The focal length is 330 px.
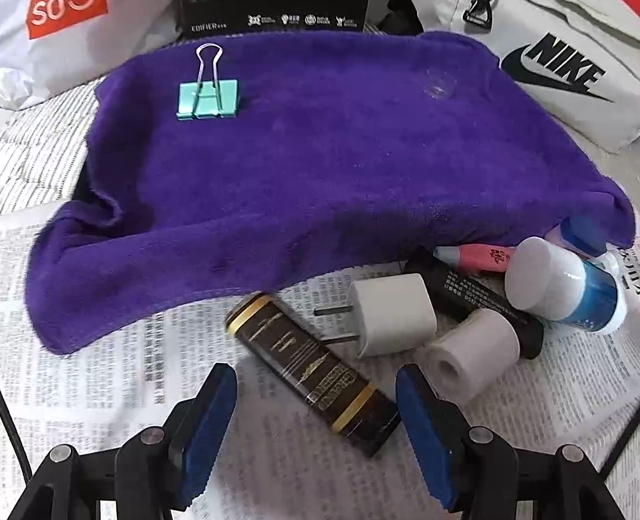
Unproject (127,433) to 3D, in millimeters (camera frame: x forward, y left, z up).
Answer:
(104, 78, -68)

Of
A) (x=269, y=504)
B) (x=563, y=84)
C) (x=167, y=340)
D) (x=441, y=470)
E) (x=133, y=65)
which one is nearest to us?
(x=441, y=470)

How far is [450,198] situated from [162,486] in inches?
5.71

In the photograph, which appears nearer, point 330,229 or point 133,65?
point 330,229

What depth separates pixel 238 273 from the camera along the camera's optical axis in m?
0.130

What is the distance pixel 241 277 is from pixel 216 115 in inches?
5.24

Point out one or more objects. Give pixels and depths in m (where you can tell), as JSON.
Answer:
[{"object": "pale waist bag", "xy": [554, 61], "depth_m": 0.239}, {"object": "dark tube", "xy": [314, 373], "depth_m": 0.119}, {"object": "white plastic bag", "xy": [67, 2]}]

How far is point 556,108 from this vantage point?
280mm

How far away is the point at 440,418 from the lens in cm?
7.9

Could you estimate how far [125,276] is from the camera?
0.114m

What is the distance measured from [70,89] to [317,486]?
41.0cm

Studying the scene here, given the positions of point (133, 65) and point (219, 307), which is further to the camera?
point (133, 65)

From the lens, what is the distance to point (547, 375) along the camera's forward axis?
131 millimetres

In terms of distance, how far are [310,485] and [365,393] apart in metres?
0.041

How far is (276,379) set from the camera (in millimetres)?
124

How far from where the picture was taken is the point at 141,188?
16.7cm

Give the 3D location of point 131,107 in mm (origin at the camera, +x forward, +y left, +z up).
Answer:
(184, 128, 107)

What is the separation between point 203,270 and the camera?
124mm
